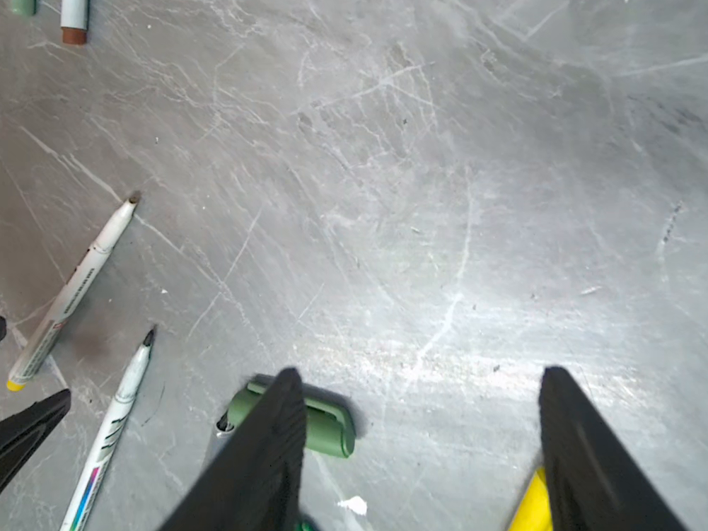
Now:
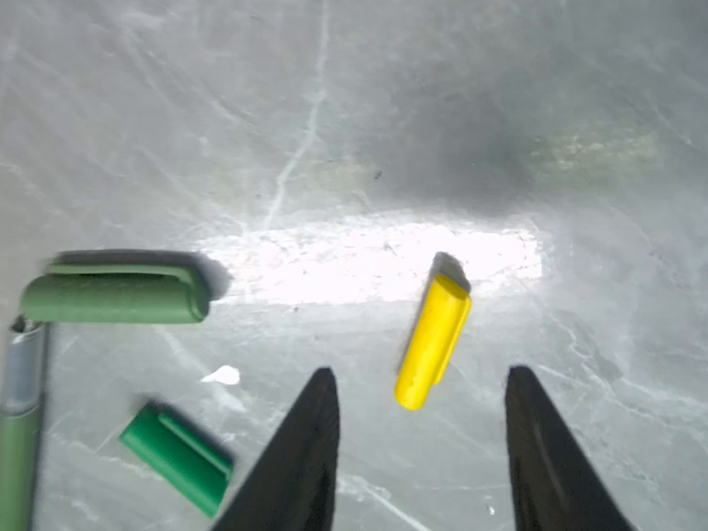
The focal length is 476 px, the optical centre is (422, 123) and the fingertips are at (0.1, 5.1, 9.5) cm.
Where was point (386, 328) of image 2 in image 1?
[491, 502]
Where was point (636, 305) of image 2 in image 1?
out of view
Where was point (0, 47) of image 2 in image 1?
[246, 222]
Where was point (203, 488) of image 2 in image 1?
out of view
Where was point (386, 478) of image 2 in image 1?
out of view
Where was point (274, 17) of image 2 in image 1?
[430, 233]
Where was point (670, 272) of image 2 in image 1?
out of view
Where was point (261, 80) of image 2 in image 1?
[415, 277]
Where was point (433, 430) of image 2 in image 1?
out of view
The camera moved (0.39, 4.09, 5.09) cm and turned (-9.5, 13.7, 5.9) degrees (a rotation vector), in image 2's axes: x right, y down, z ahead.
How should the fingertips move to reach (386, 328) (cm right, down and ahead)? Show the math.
In image 1: (491, 502)
Lens distortion: small, but non-square pixels can throw off triangulation
Depth ≈ 16.0 cm
Right of the camera ≈ -1.2 cm
Down from the camera ≈ 6.4 cm
From the fingertips = (right, down, depth) - fingertips = (-1.2, 6.4, 16.0) - (0.1, 5.1, 9.5) = (-1.3, 1.3, 6.5) cm
Is that point where the fingertips would close? no
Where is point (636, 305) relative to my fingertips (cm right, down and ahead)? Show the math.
In image 1: out of view, so can't triangulate
Depth ≈ 15.3 cm
Right of the camera ≈ 6.9 cm
Down from the camera ≈ 5.5 cm
From the fingertips = (right, down, depth) - fingertips = (6.9, 5.5, 15.3) - (0.1, 5.1, 9.5) = (6.8, 0.4, 5.8) cm
Is that point where the fingertips would close? no
